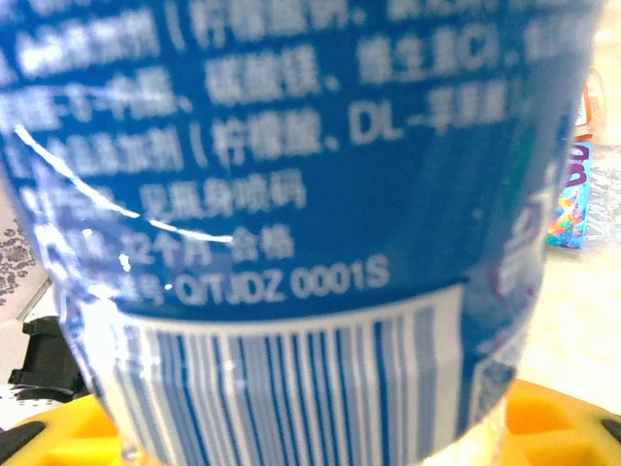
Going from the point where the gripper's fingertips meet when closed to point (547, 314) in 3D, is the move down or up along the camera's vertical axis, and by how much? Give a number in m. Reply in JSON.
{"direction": "down", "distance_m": 0.027}

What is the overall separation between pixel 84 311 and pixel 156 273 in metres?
0.015

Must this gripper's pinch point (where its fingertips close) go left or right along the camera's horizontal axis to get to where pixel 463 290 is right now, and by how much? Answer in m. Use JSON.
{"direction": "right", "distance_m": 0.021}

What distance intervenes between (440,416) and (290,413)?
2.1 cm

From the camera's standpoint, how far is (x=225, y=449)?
0.168 ft

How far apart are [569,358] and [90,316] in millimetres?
336

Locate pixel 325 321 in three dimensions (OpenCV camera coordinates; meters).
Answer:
(0.002, 0.011, 0.049)

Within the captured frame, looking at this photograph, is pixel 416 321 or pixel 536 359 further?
pixel 536 359

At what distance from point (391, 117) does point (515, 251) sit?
30 millimetres

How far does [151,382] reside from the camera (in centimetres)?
5.3

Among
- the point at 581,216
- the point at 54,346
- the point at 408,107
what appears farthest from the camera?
the point at 54,346

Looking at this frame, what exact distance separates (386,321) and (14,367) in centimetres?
44.1

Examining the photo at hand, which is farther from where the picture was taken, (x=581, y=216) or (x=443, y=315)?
(x=581, y=216)

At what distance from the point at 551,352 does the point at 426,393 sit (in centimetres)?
30.6

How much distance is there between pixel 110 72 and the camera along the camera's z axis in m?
0.045

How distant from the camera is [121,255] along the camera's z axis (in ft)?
0.171

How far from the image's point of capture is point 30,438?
59 millimetres

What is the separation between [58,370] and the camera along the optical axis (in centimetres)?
38.9

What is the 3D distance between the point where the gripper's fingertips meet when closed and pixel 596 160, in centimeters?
31.5

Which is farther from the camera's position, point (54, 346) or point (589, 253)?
point (54, 346)

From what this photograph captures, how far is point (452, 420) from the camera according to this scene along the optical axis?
0.175ft

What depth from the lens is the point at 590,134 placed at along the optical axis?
12.52 inches

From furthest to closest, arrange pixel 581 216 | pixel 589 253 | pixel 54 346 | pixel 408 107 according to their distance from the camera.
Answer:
pixel 54 346 → pixel 589 253 → pixel 581 216 → pixel 408 107

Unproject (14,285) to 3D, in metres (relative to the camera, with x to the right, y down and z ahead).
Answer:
(-0.516, 0.085, 0.657)

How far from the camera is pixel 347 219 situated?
4.7 cm

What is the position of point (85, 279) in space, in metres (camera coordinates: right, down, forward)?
(-0.032, 0.006, 0.055)

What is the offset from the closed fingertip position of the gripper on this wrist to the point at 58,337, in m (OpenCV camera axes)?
(-0.267, 0.071, 0.306)
